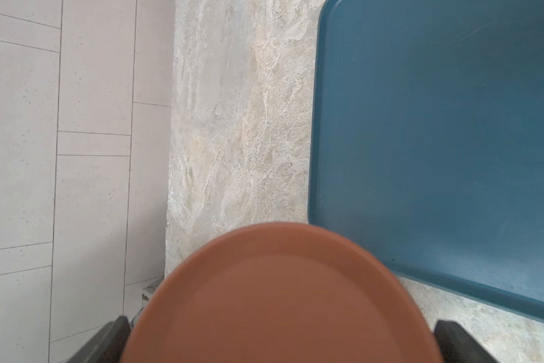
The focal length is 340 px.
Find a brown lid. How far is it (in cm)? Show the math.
Pixel: (280, 333)
Edge pixels: (136, 324), (426, 324)
Size in pixels = 426 - 136 = 290 px
True size ≈ 7.2 cm
Distance from the camera = focal length · true size / size in pixels = 340 · 7.2 / 290 = 8.4 cm
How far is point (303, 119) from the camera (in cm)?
41.8
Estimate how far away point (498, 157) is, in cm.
27.0
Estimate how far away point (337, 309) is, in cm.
8.4
